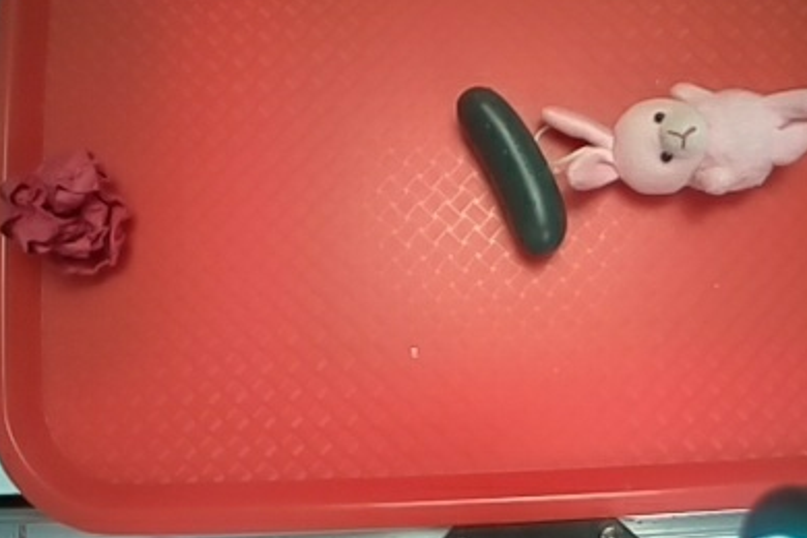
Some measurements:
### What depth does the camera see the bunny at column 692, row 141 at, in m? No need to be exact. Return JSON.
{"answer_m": 0.26}

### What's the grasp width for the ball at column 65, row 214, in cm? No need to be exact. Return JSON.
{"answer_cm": 5}

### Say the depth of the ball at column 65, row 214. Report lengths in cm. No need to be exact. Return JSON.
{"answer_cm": 28}

